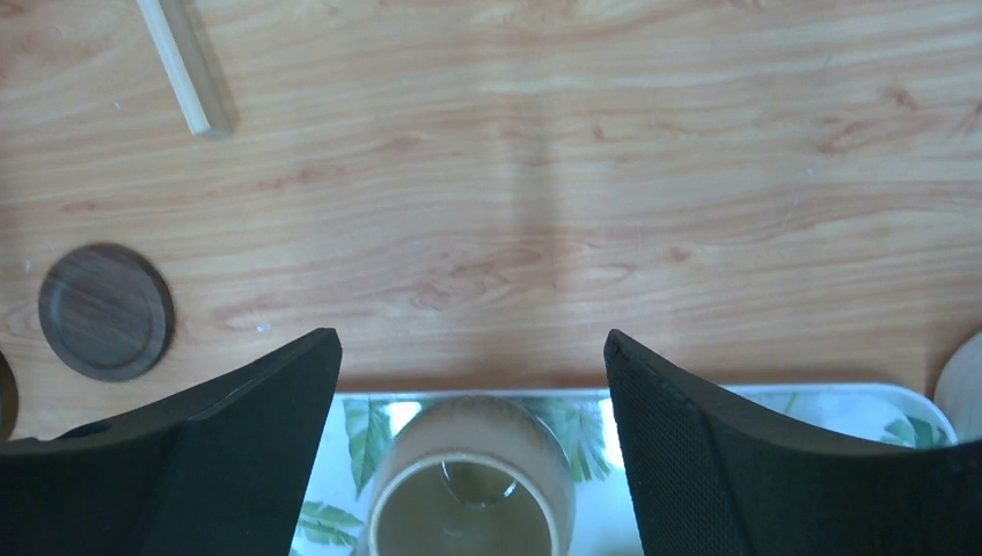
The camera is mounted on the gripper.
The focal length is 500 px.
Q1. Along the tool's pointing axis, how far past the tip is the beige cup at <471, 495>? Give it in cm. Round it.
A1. Approx. 1 centimetre

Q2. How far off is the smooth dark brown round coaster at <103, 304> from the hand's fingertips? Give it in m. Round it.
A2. Approx. 0.30 metres

